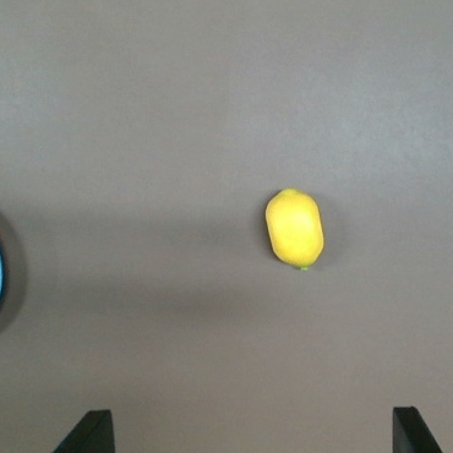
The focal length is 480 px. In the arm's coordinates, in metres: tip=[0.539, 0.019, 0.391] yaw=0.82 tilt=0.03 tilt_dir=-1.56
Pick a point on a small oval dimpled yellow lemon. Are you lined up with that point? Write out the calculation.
Small oval dimpled yellow lemon: pixel (292, 209)
Where the gripper would land: (279, 254)
Gap right in the image: about 0.014 m
Gap up in the image: about 0.047 m
Image right, in the arm's axes = (cos(yaw), sin(yaw)) = (cos(0.82), sin(0.82)) = (0.682, 0.731)
Image up, in the arm's axes = (-sin(yaw), cos(yaw)) = (-0.731, 0.682)
Move = gap right * image right + gap up * image up = 0.014 * (0.682, 0.731) + 0.047 * (-0.731, 0.682) = (-0.025, 0.042) m
Target = tip + move = (0.539, 0.019) + (-0.025, 0.042) = (0.514, 0.061) m
Distance to move = sqrt((-0.025)^2 + 0.042^2) = 0.049 m
Lined up (within 0.02 m)? 0.049 >= 0.02, so no
